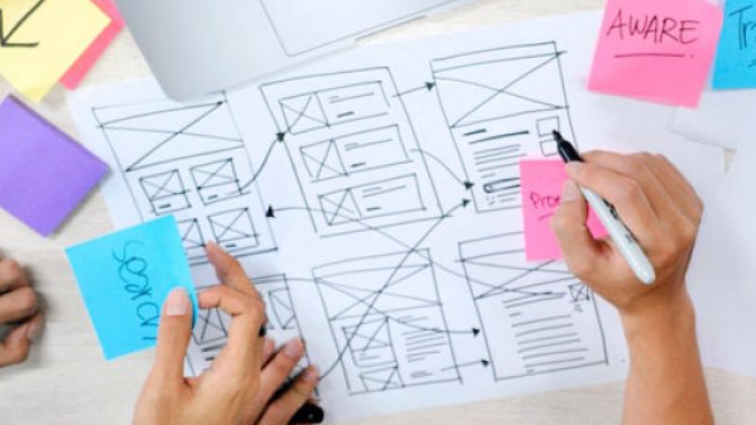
How much does the large white paper at pixel (395, 209) measure along its longest side in millimeters? -> 408 mm.
Could you estimate how far the yellow sticky note at pixel (29, 24) is from the camera in millimeters? -> 793 mm.
